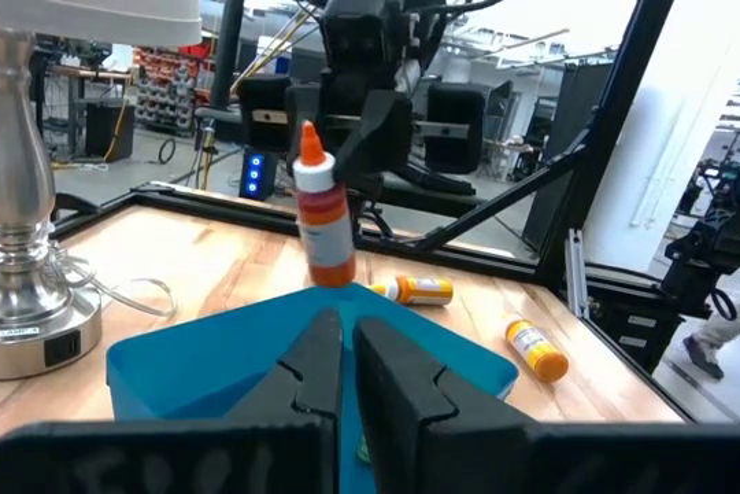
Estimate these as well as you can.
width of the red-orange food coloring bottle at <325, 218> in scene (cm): 2.9
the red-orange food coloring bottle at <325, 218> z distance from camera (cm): 25.6
